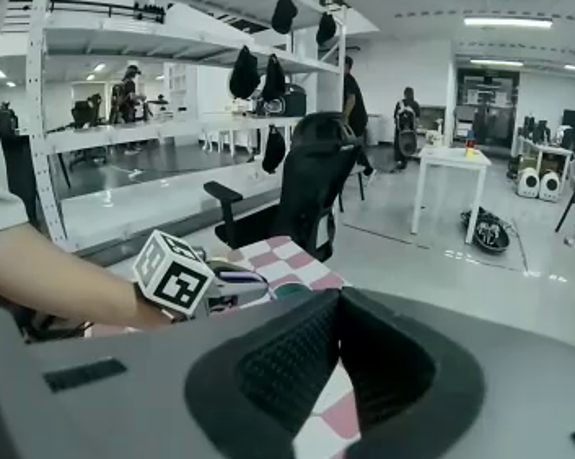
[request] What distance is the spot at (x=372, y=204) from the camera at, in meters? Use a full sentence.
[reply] The distance from the camera to the spot at (x=372, y=204) is 2.77 m.
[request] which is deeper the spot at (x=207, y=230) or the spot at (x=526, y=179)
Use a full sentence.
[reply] From the camera's viewpoint, the farther of the spot at (x=207, y=230) and the spot at (x=526, y=179) is the spot at (x=526, y=179).
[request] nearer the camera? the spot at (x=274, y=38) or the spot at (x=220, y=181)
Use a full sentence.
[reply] In the depth comparison of the spot at (x=274, y=38) and the spot at (x=220, y=181), the closer one is the spot at (x=220, y=181).
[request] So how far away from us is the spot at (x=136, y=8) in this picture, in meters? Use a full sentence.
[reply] In this image, the depth of the spot at (x=136, y=8) is roughly 5.15 m.
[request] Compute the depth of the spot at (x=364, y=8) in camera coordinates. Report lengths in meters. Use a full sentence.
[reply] The image puts the spot at (x=364, y=8) at a depth of 2.47 m.
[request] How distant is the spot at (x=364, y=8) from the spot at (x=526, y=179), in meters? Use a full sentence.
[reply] Measured in 3D, the distance from the spot at (x=526, y=179) to the spot at (x=364, y=8) is 3.53 m.
